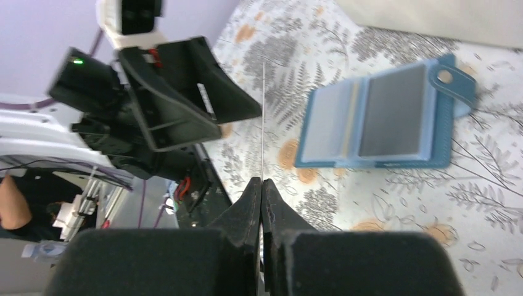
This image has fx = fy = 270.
### Compute the real length of the card holder.
A: 6.5 inches
B: 3.2 inches
A

### Quick one: depth of the card holder?
A: 9.8 inches
B: 6.9 inches
A

